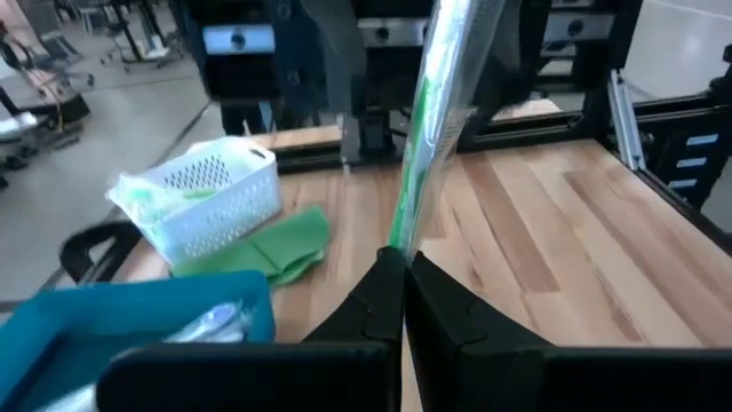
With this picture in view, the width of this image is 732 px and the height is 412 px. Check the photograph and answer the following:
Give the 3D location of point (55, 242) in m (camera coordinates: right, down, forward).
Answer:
(-1.827, 0.193, 2.138)

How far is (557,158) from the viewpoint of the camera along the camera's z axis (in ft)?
1.907

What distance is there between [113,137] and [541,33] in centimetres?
408.7

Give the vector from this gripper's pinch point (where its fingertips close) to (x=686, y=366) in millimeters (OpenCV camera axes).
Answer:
(20, -4, -75)

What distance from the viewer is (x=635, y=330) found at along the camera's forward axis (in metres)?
0.333

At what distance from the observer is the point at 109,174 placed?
2.782 meters

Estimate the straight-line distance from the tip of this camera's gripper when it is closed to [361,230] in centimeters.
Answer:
39.0

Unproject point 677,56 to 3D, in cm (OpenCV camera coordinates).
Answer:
(184.7, -90.9, 218.7)

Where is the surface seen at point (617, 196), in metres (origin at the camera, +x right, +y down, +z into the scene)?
(0.331, -0.017, 0.488)

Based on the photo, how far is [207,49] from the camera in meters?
0.156

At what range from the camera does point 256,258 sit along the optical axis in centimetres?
46.5

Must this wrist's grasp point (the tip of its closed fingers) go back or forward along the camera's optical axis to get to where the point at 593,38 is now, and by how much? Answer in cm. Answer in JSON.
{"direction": "forward", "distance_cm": 4.7}

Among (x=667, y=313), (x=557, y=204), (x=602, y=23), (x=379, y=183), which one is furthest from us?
(x=379, y=183)

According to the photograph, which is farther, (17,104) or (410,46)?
(17,104)

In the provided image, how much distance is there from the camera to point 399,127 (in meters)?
0.640

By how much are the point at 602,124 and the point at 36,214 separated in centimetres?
317.4

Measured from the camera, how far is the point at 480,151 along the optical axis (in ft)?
2.059

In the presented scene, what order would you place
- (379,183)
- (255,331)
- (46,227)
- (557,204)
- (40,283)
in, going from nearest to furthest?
1. (255,331)
2. (557,204)
3. (379,183)
4. (40,283)
5. (46,227)

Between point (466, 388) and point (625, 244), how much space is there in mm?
456

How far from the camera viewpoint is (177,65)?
5.069 m

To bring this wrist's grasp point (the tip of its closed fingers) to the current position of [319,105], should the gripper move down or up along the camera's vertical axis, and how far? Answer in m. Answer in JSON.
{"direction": "up", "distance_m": 0.063}

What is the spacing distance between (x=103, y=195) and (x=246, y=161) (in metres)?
2.561

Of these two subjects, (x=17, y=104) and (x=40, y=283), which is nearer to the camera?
(x=40, y=283)

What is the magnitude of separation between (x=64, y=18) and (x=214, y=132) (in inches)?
134.72

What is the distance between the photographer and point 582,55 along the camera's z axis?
0.163 m

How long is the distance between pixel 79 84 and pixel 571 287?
600.6 cm

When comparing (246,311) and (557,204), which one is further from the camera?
(557,204)
